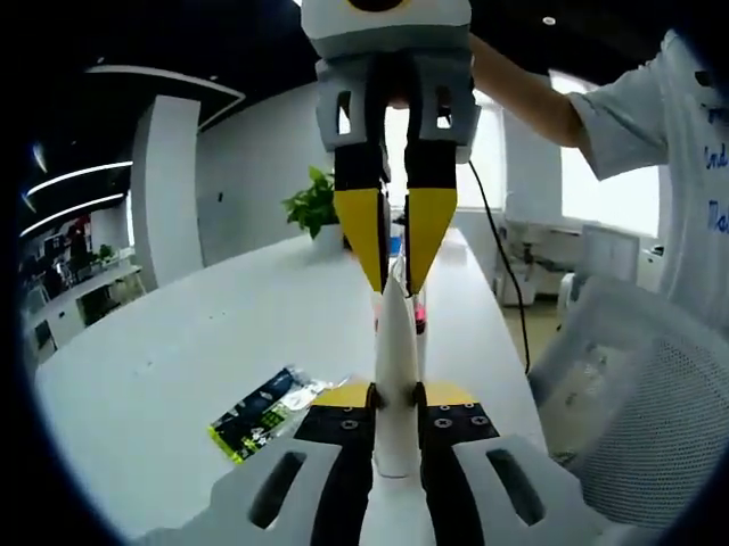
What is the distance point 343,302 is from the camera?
1.711ft

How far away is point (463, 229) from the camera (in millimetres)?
2204

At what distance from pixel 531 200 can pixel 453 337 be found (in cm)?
221.3

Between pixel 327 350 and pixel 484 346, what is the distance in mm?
240

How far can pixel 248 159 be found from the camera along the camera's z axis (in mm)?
2220

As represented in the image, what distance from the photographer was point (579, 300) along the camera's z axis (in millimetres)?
228

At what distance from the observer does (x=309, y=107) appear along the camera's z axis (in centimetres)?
201.6

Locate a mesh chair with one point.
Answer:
(638, 399)

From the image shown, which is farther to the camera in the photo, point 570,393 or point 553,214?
point 553,214

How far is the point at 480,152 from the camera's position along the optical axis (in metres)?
1.99

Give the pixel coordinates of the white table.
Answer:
(172,364)

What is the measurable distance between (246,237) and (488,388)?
294.5 centimetres

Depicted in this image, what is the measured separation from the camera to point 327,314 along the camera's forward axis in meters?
0.46

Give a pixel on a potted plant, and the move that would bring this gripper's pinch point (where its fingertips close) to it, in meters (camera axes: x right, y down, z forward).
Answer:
[313,199], offset (-0.306, -0.383, 0.799)

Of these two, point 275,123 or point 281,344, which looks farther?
point 275,123

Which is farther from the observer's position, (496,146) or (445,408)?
(496,146)

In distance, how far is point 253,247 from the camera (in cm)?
252.1

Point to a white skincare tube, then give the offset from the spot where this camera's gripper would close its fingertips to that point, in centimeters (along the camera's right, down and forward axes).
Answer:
(395,346), offset (0.6, -2.1, -1.9)

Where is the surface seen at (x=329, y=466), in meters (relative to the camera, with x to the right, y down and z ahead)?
(-0.016, 0.050, 0.048)

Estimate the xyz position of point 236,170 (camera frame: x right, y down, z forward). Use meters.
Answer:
(-1.833, -1.326, 2.257)

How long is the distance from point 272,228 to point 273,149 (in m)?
0.91
